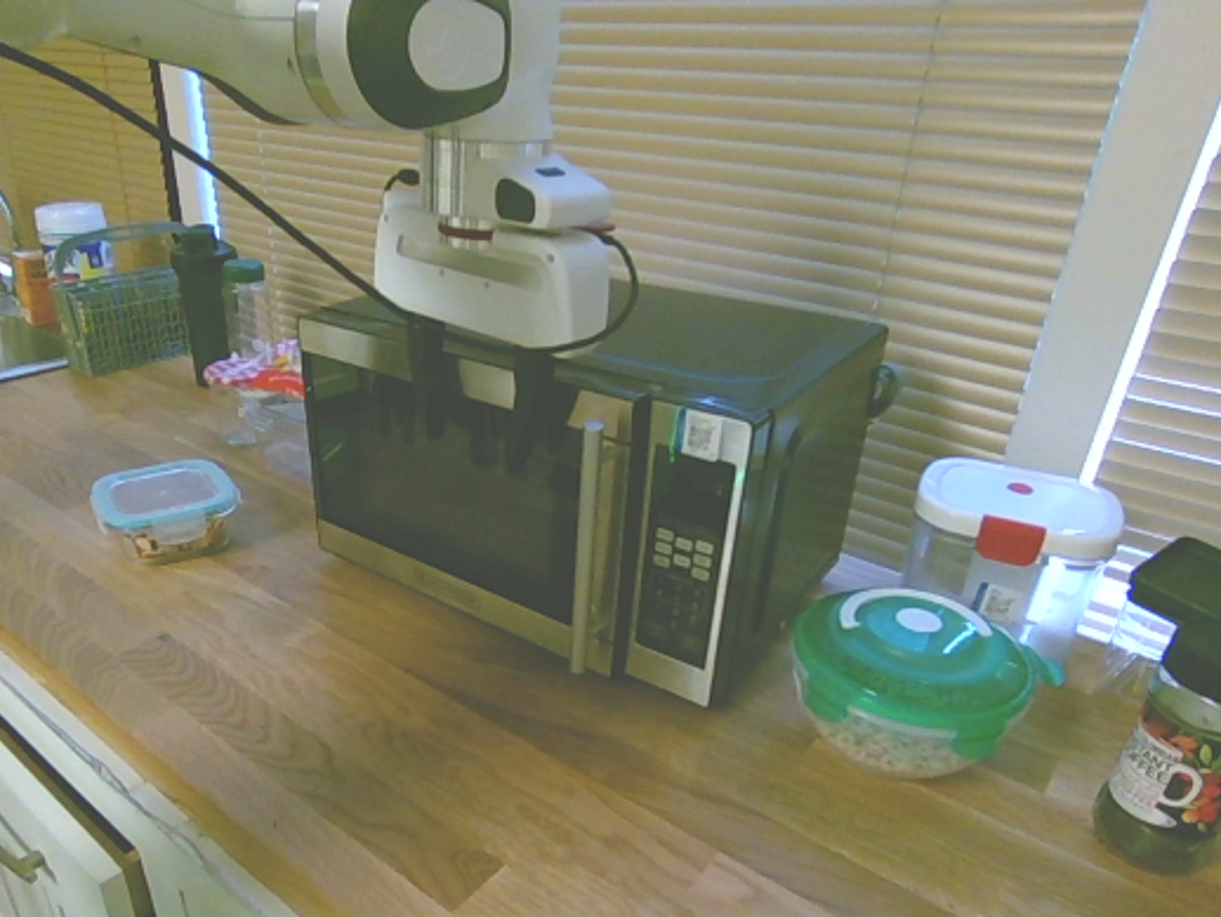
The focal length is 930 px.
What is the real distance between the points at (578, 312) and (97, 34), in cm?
30.3
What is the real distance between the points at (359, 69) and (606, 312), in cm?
20.9
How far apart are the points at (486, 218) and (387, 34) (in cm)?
14.4
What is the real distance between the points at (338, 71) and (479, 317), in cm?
18.8
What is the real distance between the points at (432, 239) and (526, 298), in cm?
9.8
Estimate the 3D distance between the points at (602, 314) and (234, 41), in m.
0.271
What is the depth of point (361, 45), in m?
0.483
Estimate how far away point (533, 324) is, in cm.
61.1
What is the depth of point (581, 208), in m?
0.571
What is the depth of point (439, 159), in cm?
58.9
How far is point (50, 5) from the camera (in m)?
0.377
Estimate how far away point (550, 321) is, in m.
0.600
